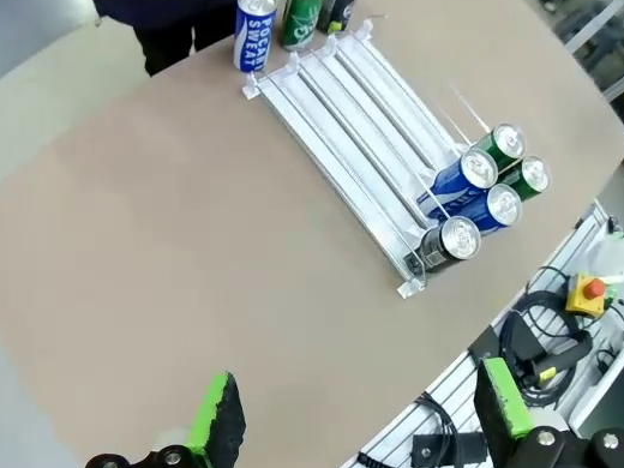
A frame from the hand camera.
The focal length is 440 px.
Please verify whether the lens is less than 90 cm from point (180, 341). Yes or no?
yes
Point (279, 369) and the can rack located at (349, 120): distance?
36.4 cm
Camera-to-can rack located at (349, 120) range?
62.8 cm
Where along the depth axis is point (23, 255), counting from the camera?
49.4 cm
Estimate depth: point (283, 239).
56.9 cm
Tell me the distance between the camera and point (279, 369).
52.4 cm
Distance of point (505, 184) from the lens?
54.4 cm
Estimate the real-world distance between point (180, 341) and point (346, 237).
25.6 cm
